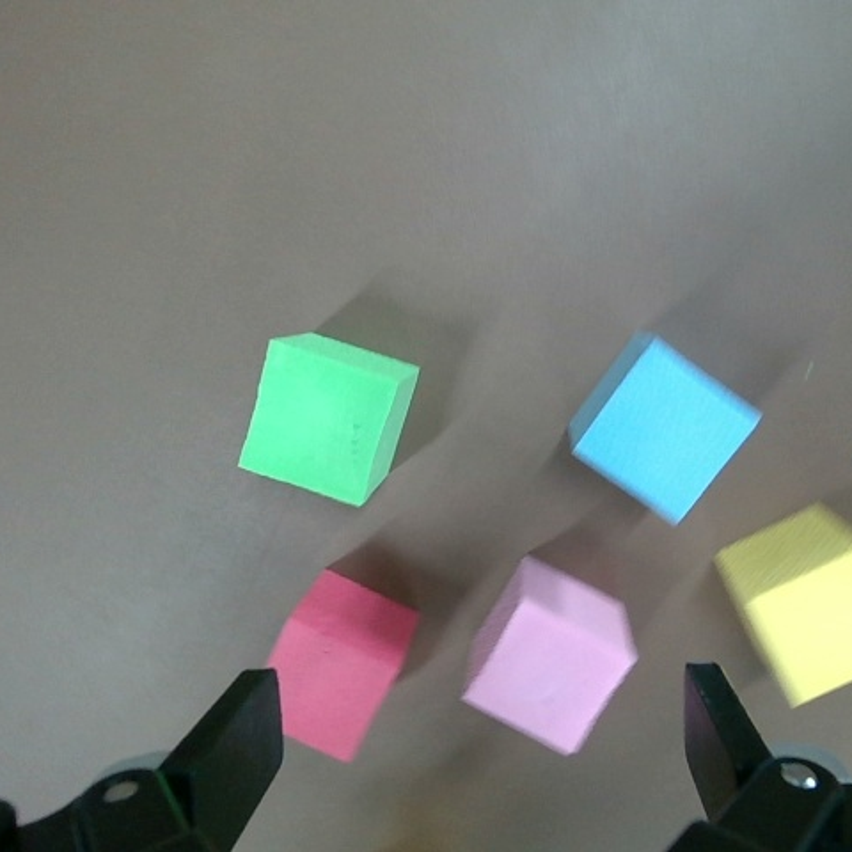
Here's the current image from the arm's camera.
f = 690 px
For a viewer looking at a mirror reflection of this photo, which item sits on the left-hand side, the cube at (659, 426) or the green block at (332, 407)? The cube.
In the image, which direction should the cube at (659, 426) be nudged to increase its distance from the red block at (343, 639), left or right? Right.
